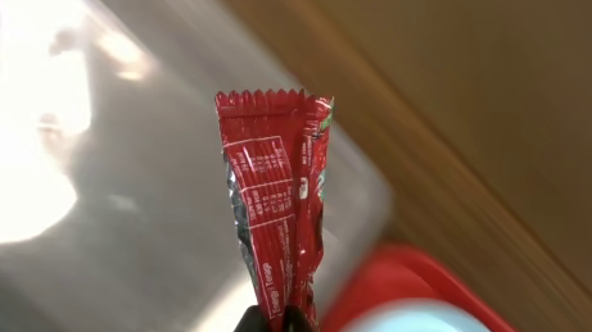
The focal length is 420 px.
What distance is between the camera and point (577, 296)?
37.7cm

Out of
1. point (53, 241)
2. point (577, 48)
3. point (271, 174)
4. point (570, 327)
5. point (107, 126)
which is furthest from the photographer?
point (577, 48)

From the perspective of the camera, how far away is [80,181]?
0.851ft

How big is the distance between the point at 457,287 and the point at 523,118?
0.173 m

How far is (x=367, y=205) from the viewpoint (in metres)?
0.325

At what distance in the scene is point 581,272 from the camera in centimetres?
37.8

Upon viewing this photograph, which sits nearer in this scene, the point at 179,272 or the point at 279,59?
the point at 179,272

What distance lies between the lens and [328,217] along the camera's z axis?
0.311m

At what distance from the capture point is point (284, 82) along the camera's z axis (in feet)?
1.053

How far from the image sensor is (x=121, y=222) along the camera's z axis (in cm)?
26.3

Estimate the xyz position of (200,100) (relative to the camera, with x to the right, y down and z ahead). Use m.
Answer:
(-0.068, -0.046, 0.294)

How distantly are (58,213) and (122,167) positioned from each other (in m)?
0.048

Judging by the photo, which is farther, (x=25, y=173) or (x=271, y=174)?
(x=25, y=173)

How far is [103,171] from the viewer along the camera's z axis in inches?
10.43

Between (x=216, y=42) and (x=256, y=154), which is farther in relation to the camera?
(x=216, y=42)

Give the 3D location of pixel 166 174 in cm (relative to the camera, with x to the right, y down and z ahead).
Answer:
(-8.8, 0.6, 27.7)

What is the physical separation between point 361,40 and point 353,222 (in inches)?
5.80

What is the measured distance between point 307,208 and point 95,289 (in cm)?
21.5

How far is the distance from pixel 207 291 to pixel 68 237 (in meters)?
0.094

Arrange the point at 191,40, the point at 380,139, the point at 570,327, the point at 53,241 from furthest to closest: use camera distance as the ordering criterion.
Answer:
the point at 570,327 > the point at 380,139 > the point at 191,40 > the point at 53,241

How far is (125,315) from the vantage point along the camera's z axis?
0.255 metres

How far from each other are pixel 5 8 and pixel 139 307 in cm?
21.1

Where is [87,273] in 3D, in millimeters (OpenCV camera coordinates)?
(-130, 67, 252)
